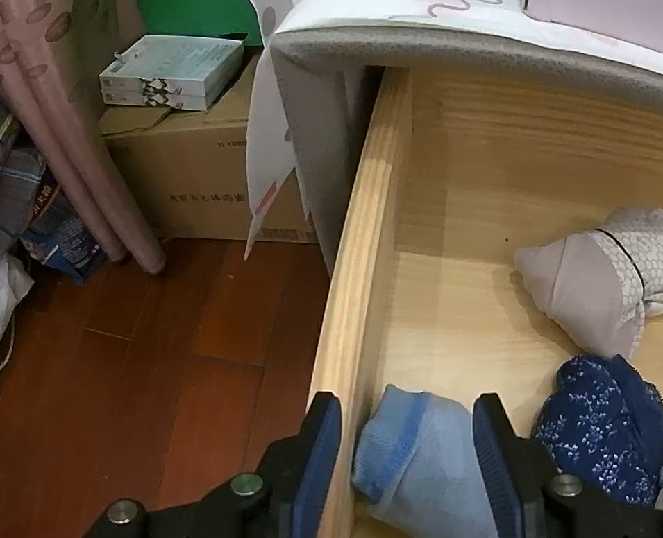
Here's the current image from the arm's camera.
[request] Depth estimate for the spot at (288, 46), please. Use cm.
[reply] Approximately 14.9 centimeters
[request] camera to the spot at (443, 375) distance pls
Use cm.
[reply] Approximately 21.1 centimeters
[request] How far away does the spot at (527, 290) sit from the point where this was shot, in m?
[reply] Approximately 0.211 meters
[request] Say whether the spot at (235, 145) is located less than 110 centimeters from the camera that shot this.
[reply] Yes
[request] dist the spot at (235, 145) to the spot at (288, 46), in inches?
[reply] Approximately 14.5 inches
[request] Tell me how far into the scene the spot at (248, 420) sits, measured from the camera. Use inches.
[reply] Approximately 21.4 inches
